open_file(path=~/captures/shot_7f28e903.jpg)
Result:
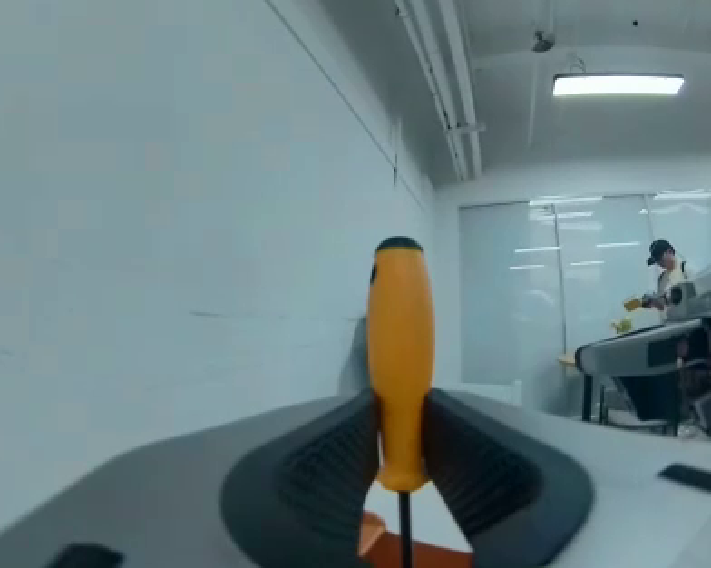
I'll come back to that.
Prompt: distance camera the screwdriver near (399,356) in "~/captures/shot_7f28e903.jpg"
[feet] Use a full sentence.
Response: Measured from the camera, the screwdriver near (399,356) in "~/captures/shot_7f28e903.jpg" is 0.4 ft away.

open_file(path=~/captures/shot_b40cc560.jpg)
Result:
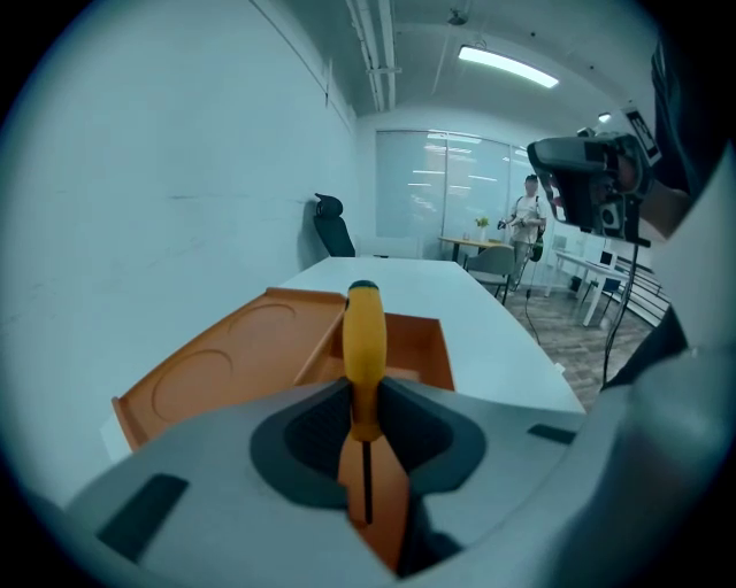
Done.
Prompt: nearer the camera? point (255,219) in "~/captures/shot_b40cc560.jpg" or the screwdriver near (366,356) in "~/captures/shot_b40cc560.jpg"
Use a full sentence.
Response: Between point (255,219) in "~/captures/shot_b40cc560.jpg" and the screwdriver near (366,356) in "~/captures/shot_b40cc560.jpg", the one closer to the camera is the screwdriver near (366,356) in "~/captures/shot_b40cc560.jpg".

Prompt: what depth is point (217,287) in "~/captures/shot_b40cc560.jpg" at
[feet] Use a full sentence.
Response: From the lens, point (217,287) in "~/captures/shot_b40cc560.jpg" is about 1.6 ft away.

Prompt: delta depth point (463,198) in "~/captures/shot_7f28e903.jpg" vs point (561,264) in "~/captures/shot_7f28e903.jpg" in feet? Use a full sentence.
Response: The additional distance from the camera to point (463,198) in "~/captures/shot_7f28e903.jpg", beyond point (561,264) in "~/captures/shot_7f28e903.jpg", is 2.0 ft.

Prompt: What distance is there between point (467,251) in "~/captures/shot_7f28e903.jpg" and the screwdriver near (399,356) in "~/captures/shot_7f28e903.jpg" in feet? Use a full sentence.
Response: The straight-line distance between point (467,251) in "~/captures/shot_7f28e903.jpg" and the screwdriver near (399,356) in "~/captures/shot_7f28e903.jpg" is 10.0 ft.

